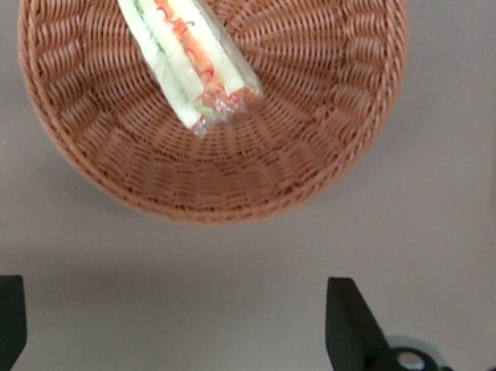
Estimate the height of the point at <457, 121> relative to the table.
About 0.0 centimetres.
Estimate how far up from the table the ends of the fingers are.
About 29.9 centimetres.
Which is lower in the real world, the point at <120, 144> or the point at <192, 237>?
The point at <192, 237>.
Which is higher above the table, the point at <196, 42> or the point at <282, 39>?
The point at <196, 42>.
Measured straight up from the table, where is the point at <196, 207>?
About 4.9 centimetres.
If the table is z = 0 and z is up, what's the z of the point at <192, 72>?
About 11.7 centimetres.
